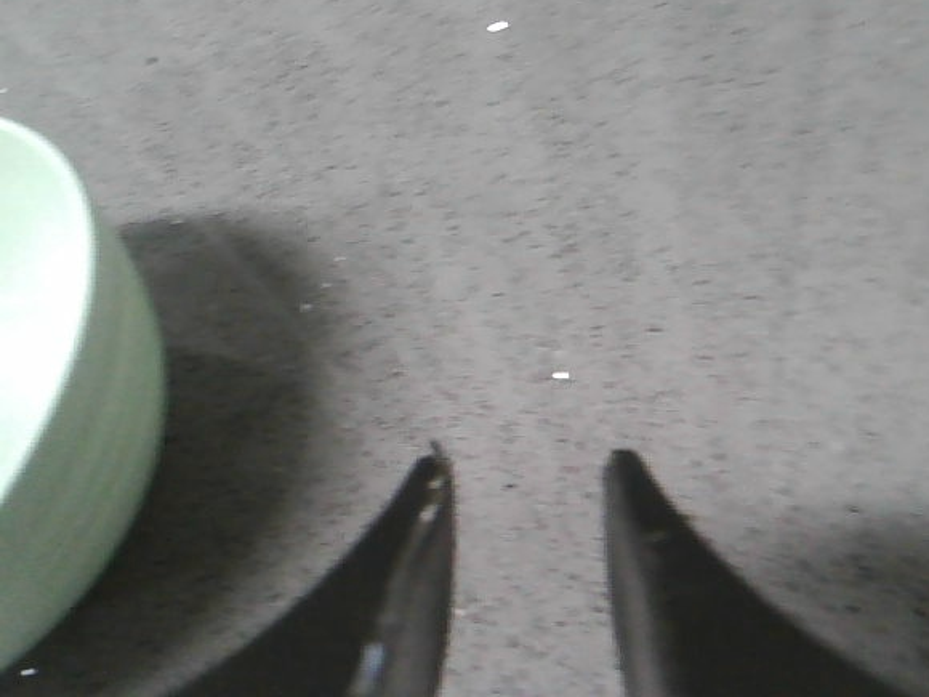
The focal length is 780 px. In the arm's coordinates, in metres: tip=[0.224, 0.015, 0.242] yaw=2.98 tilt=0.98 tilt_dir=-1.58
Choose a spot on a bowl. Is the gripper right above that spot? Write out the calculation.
Bowl: at (80, 337)
Where the gripper would land: (631, 661)
Error right in the image ~ -0.115 m
Error up in the image ~ 0.064 m
Image right, in the arm's axes = (cos(yaw), sin(yaw)) = (cos(2.98), sin(2.98)) = (-0.987, 0.161)
Image up, in the arm's axes = (-sin(yaw), cos(yaw)) = (-0.161, -0.987)
Move = error right * image right + error up * image up = -0.115 * (-0.987, 0.161) + 0.064 * (-0.161, -0.987) = (0.103, -0.082) m
New position = tip + move = (0.224, 0.015) + (0.103, -0.082) = (0.327, -0.067) m
Length of the move = sqrt(0.103**2 + (-0.082)**2) = 0.132 m
Lined up (within 0.02 m)? 0.132 >= 0.02, so no
